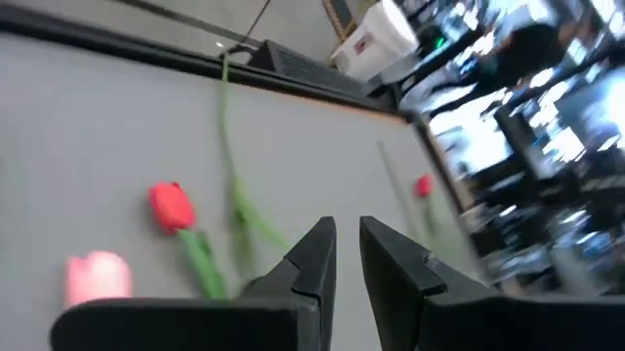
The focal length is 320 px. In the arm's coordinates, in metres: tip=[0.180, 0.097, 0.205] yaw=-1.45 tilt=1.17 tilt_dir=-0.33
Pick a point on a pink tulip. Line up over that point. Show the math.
Pink tulip: at (99, 273)
Where the gripper would land: (126, 323)
Gap right in the picture ≈ -0.032 m
Gap up in the picture ≈ 0.025 m
Picture right, in the arm's axes = (cos(yaw), sin(yaw)) = (cos(-1.45), sin(-1.45)) = (0.121, -0.993)
Picture up, in the arm's axes = (-sin(yaw), cos(yaw)) = (0.993, 0.121)
Move = gap right · picture right + gap up · picture up = -0.032 · (0.121, -0.993) + 0.025 · (0.993, 0.121) = (0.021, 0.035) m
Goal = tip + move = (0.180, 0.097) + (0.021, 0.035) = (0.201, 0.132) m
Length of the move = √(0.021² + 0.035²) = 0.041 m
Lined up before the move (within 0.02 m)? 0.041 ≥ 0.02, so no
